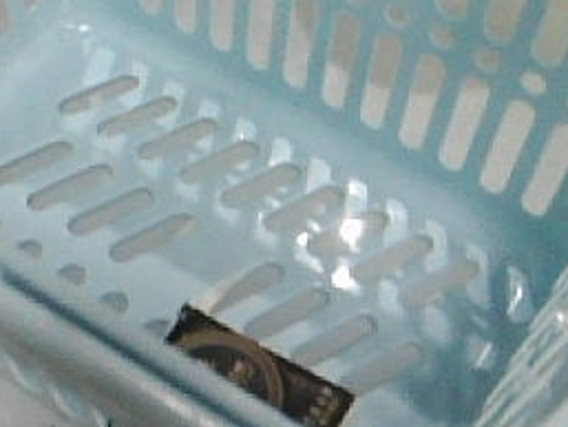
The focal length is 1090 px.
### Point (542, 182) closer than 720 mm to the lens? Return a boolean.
True

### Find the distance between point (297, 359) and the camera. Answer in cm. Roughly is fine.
It's about 42 cm away.

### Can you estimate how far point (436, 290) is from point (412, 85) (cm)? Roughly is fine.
Roughly 8 cm in a straight line.

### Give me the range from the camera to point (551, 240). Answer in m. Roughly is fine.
Its depth is about 0.43 m.

